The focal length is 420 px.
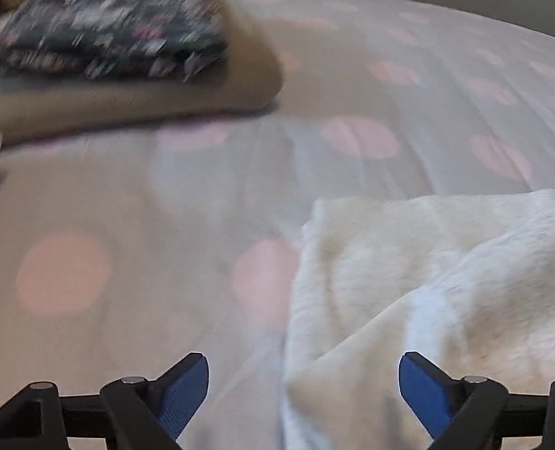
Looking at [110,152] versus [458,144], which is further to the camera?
[458,144]

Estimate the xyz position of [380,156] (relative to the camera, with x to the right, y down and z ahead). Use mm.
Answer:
(87, -59, 347)

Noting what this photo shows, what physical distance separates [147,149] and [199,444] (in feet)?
0.795

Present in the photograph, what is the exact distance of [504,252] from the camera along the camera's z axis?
18.4 centimetres

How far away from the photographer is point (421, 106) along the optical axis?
42.6 centimetres

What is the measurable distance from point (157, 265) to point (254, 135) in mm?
156

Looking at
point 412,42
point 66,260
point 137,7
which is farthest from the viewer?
point 412,42

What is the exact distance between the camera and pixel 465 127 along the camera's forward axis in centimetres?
40.6

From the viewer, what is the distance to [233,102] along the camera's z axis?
1.205 feet

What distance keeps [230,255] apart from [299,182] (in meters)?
0.087

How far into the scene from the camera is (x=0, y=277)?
0.777 feet

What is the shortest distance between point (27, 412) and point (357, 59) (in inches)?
20.76

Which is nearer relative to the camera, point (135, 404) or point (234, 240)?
point (135, 404)

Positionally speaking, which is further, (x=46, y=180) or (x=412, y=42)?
(x=412, y=42)

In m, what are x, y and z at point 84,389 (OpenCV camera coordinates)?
(-0.104, 0.084, 0.192)

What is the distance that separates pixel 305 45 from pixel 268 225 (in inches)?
13.69

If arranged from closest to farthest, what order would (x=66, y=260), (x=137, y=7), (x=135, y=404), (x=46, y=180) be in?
1. (x=135, y=404)
2. (x=66, y=260)
3. (x=46, y=180)
4. (x=137, y=7)

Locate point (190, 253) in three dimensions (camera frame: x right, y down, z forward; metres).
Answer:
(-0.055, 0.017, 0.260)

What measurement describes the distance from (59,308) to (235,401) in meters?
0.122

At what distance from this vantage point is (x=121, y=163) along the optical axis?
322 mm

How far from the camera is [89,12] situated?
1.201ft

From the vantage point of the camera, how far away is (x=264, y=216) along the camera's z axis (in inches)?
11.29

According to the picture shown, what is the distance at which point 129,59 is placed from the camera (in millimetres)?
319
